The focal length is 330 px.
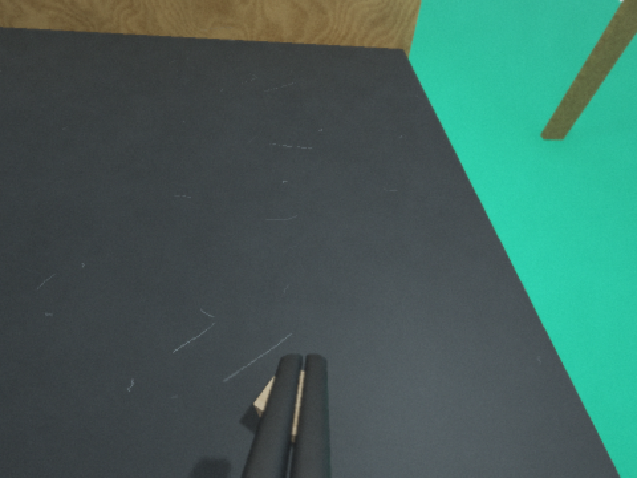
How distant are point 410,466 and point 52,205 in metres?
0.310

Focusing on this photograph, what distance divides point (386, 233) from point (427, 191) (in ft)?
0.225

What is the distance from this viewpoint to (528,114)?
1.895 m

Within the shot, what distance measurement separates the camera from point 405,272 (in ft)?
0.786

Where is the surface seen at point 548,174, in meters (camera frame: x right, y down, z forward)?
(1.119, -0.311, 1.529)

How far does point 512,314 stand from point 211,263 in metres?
0.213

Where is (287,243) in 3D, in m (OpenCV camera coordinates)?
(-0.022, 0.004, 0.254)

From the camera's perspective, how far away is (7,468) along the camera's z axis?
0.537 feet

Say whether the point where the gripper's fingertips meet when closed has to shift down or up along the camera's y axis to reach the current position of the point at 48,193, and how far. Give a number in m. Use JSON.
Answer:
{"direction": "up", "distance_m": 0.072}

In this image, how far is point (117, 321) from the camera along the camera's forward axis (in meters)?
0.211

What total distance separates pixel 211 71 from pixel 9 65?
0.230 metres

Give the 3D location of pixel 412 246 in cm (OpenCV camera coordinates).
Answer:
(7.5, 0.6, 25.6)

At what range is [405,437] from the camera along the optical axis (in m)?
0.172

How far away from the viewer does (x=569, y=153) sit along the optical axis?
5.422ft

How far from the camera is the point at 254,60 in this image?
461 mm

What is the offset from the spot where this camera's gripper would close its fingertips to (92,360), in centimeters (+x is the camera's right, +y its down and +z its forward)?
(-12.3, 3.3, 9.8)

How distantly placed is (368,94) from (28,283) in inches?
14.80

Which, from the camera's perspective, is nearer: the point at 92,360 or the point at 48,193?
the point at 92,360

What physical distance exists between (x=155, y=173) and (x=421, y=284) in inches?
9.63

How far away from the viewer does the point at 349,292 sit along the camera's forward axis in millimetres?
228

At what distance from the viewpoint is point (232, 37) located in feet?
1.647
